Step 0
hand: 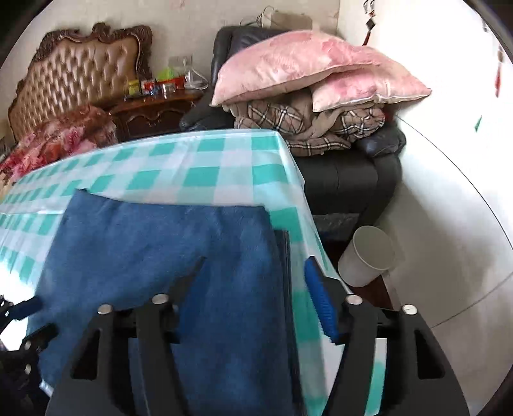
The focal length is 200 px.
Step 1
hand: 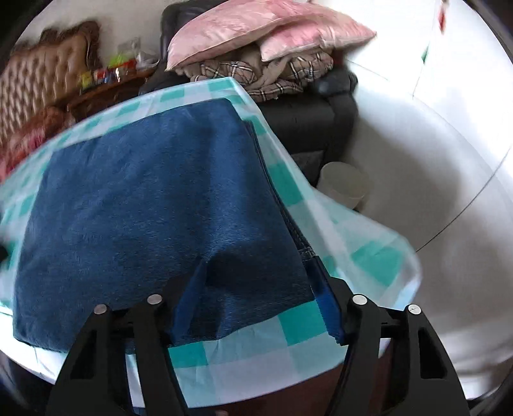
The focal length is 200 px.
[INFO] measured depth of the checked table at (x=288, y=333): 4.6 inches
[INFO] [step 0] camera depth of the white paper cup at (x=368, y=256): 30.3 inches
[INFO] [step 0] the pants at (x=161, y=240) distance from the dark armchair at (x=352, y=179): 26.1 inches
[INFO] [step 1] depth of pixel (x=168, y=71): 22.3 inches
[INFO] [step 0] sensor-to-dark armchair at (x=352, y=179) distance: 25.6 inches
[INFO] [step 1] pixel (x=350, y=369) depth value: 1.6 inches
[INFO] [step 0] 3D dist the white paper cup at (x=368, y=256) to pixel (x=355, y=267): 3.6 inches
